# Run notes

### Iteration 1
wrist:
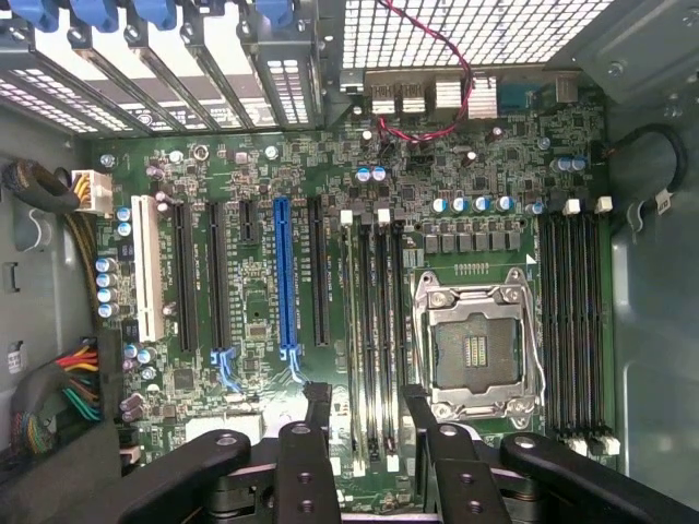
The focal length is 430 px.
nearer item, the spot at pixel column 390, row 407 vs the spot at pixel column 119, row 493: The spot at pixel column 119, row 493.
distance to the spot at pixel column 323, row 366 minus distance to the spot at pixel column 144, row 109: 2 inches.
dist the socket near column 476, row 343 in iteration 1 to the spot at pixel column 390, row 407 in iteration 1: 3 inches.

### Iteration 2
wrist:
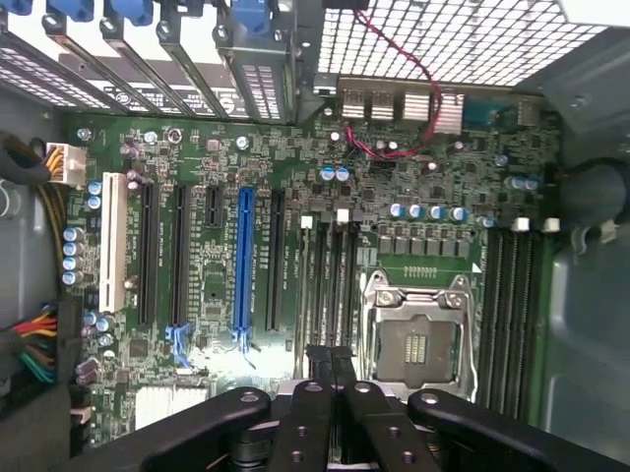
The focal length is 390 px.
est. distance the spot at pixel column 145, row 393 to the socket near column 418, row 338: 7 inches.

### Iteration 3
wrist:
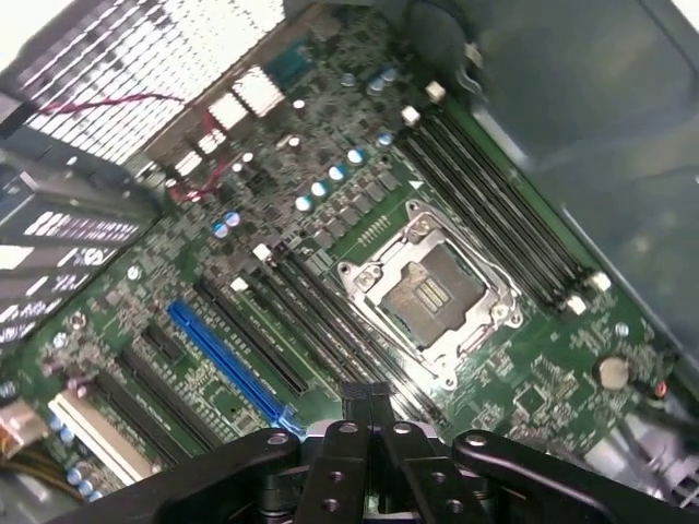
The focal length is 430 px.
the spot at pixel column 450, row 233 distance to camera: 10 inches.
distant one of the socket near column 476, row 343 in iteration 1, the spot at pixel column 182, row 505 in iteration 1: The socket near column 476, row 343 in iteration 1.
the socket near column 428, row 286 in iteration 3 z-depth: 10 inches.
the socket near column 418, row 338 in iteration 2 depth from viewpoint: 10 inches.
